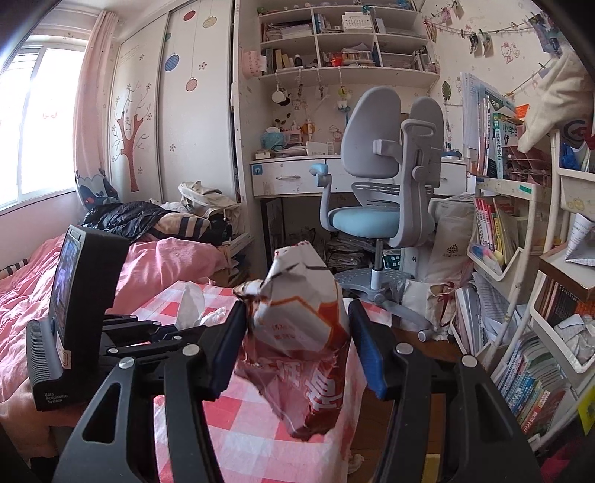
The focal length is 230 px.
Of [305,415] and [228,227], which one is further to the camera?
[228,227]

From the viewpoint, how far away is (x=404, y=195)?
0.59m

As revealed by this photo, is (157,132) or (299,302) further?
(157,132)

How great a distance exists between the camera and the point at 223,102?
106.5cm

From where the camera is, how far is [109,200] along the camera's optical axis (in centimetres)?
112.2

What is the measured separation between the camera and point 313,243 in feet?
5.14

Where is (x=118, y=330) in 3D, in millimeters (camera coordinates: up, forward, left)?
(-66, 137, 148)

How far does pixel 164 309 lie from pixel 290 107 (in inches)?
63.80

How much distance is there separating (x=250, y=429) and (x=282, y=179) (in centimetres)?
114.8

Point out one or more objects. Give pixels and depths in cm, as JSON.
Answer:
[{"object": "red snack bag", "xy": [301, 334], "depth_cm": 10.5}]

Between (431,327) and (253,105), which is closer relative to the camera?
(431,327)

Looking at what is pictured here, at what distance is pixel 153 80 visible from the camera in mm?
1039

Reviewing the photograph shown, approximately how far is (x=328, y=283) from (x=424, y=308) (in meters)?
0.92

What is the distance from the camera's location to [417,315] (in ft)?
2.86

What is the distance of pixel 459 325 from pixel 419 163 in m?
0.60

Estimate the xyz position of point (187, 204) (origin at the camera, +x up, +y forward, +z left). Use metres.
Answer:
(0.241, 1.101, 0.584)

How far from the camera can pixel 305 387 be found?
4.55 inches

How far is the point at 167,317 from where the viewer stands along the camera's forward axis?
44.2 cm
